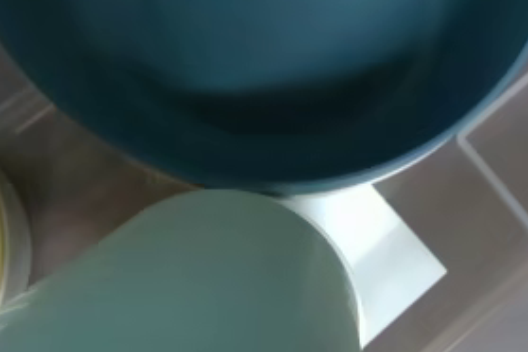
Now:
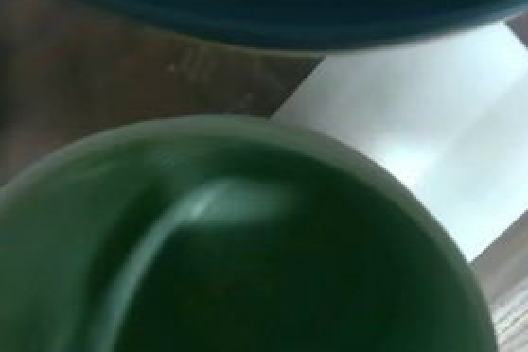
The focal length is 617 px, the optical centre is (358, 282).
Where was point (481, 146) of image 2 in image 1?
[367, 275]
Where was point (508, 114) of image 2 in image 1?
[384, 255]
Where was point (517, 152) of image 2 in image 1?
[391, 280]
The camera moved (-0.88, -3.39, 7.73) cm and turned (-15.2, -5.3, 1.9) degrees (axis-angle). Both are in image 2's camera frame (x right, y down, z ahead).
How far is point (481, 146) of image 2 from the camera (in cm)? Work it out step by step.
Same point in image 1: (367, 275)
Lens distortion: small
Corrected for the turn = (367, 275) rotated by (15.2, 5.3, -1.9) degrees = (423, 105)
Disparity in x = 423 - 481 = -58 px
Pixels from centre = 423 - 358 = 65 px
Depth = (focal length * move right - pixels from centre * move ahead) / disparity = (617 * (-0.88) - 65 * 7.73) / (-58) = (-542.96 - 502.45) / (-58) = -1045.41 / (-58) = 18.0 cm
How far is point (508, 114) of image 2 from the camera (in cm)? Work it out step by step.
Same point in image 1: (384, 255)
Lens distortion: small
Corrected for the turn = (384, 255) rotated by (15.2, 5.3, -1.9) degrees = (441, 82)
Disparity in x = 441 - 508 = -67 px
Pixels from centre = 441 - 358 = 83 px
Depth = (focal length * move right - pixels from centre * move ahead) / disparity = (617 * (-0.88) - 83 * 7.73) / (-67) = (-542.96 - 641.59) / (-67) = -1184.55 / (-67) = 17.7 cm
